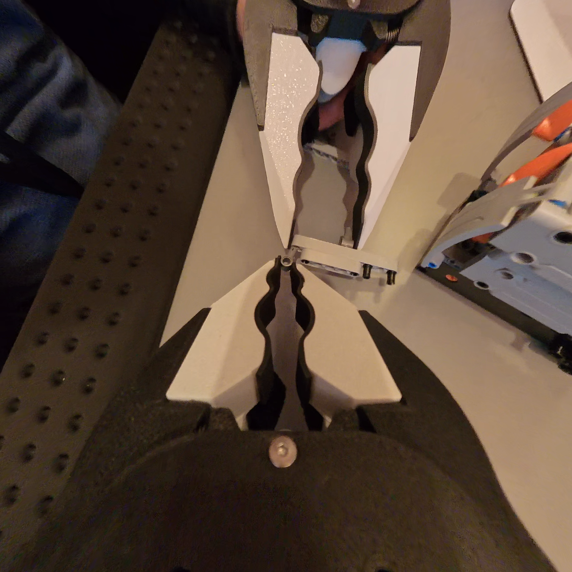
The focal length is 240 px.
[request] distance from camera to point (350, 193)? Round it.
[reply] 19 cm
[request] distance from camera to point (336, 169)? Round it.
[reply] 20 cm
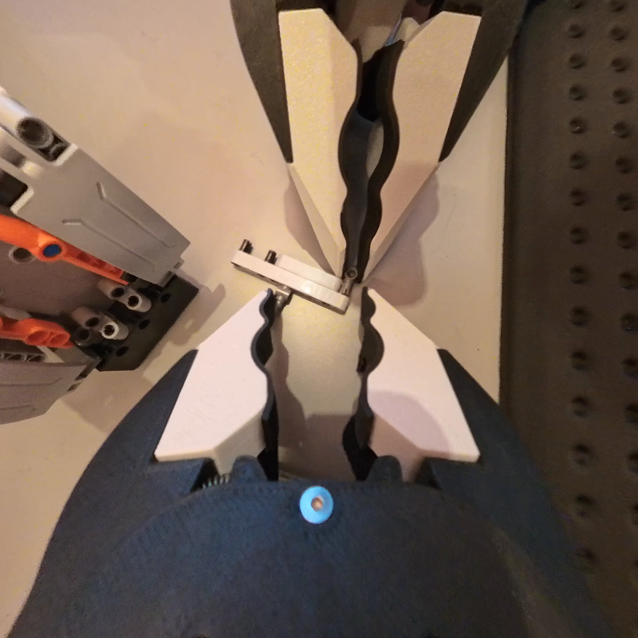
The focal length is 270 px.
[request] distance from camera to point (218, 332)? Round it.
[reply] 10 cm
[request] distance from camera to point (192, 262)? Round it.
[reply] 16 cm
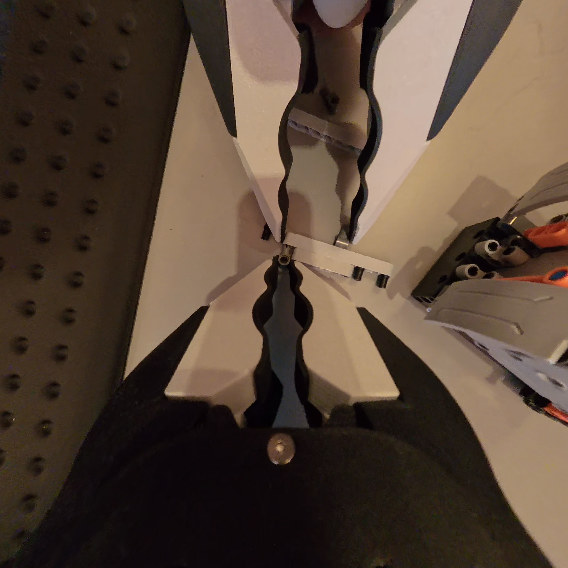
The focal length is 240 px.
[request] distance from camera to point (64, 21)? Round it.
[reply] 14 cm
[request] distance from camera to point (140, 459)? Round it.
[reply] 5 cm
